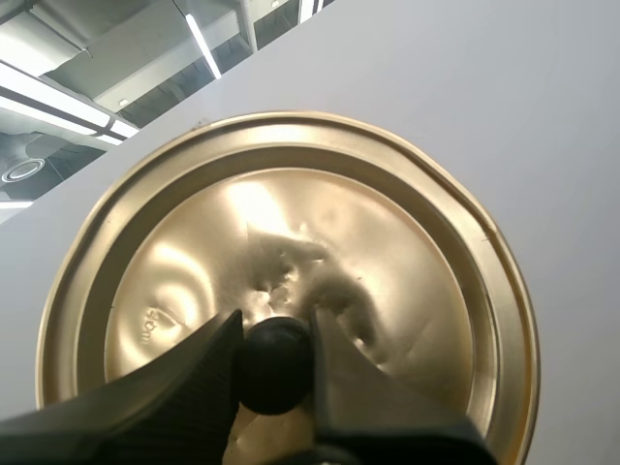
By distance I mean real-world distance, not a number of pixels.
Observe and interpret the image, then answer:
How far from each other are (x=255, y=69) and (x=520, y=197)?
301 millimetres

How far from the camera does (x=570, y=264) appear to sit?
35.9 cm

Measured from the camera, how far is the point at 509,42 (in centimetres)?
39.7

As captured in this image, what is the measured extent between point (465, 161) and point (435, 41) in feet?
0.455

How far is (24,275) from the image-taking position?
0.360 m

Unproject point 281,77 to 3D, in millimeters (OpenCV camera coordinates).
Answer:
(-35, -159, 401)

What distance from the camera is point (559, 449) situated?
0.338 meters

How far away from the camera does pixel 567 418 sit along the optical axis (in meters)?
0.340

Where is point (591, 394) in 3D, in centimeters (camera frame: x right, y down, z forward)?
(25.2, 15.3, 34.2)

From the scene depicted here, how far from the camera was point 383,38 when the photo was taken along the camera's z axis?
40.6 cm

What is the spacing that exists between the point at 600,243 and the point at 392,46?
0.941 ft

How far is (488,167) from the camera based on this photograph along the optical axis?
0.371 metres

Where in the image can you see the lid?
[290,232]

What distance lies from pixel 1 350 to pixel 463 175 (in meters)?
0.465

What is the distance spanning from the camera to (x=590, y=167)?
367mm
